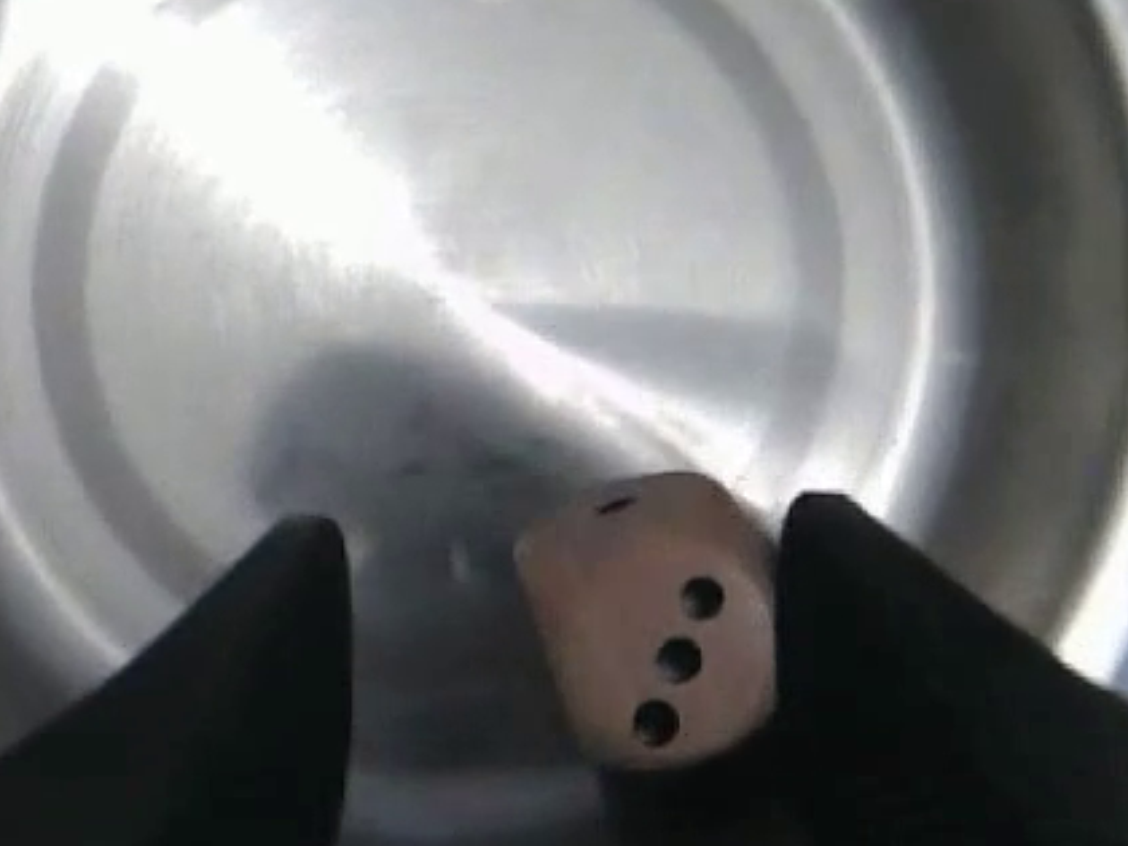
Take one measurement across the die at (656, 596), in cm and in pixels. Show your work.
Physical size: about 3.6 cm
Edge pixels: (618, 484), (711, 755)
Size in pixels = sqrt((711 - 618)^2 + (755 - 484)^2) = 287 px
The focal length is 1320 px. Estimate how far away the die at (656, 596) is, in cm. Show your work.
Depth = focal length * physical size / size in pixels = 1320 * 3.6 / 287 = 16.6 cm
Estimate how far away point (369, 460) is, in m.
0.188
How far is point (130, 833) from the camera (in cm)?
6.7
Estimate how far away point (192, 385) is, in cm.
18.9
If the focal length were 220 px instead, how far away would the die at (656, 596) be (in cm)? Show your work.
Depth = focal length * physical size / size in pixels = 220 * 3.6 / 287 = 2.8 cm
